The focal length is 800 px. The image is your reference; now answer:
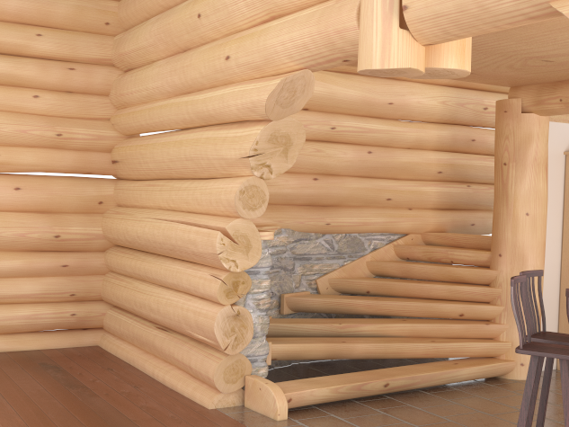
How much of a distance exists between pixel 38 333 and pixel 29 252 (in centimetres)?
94

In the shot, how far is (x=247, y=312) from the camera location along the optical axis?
22.3 ft

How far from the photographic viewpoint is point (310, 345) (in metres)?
7.34

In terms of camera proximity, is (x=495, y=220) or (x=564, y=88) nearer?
(x=564, y=88)

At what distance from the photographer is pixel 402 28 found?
15.9ft

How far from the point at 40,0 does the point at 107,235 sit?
269 cm

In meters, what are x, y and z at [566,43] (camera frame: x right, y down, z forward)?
(2.13, -1.28, 6.03)

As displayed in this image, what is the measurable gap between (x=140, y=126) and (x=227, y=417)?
3.54 metres

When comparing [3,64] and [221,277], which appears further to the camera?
[3,64]

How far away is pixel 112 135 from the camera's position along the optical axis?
30.4 ft

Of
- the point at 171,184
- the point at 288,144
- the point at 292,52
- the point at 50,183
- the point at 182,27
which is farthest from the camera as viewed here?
the point at 50,183

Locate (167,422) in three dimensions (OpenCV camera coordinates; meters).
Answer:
(-0.93, 1.66, 6.29)

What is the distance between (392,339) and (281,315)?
4.02ft

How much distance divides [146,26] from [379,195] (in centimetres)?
312

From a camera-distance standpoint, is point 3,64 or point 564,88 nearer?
point 564,88

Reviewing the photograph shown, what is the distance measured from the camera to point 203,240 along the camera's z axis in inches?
269

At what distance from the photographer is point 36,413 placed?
6441mm

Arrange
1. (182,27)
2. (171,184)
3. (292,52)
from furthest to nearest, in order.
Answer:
1. (171,184)
2. (182,27)
3. (292,52)

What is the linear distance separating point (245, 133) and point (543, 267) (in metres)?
3.73

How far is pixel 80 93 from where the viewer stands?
914cm

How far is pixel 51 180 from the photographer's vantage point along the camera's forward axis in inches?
358

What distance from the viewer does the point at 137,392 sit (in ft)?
23.7

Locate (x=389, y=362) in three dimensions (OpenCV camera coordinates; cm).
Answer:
(118, 167, 890)
